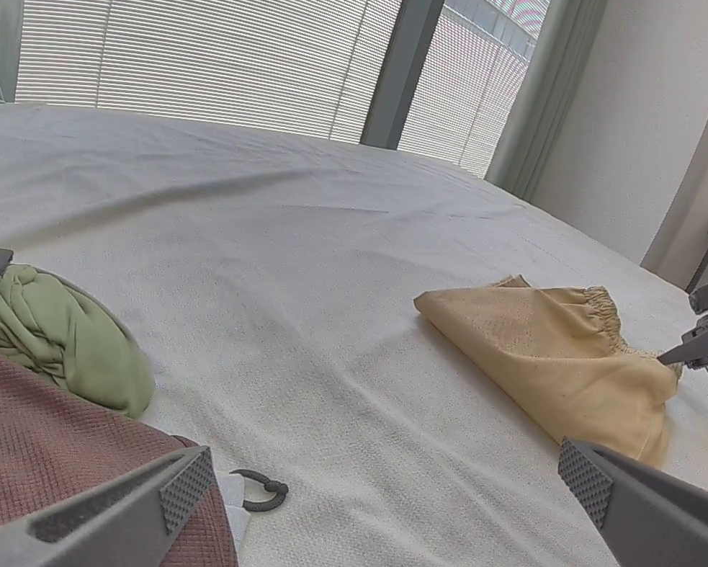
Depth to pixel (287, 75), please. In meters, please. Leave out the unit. 1.21
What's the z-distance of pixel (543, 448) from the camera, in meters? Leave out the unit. 0.26
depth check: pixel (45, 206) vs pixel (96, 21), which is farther pixel (96, 21)
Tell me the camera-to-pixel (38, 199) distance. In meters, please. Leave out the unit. 0.35
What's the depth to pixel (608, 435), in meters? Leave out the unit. 0.24
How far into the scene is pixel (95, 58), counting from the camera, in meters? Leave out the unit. 0.83
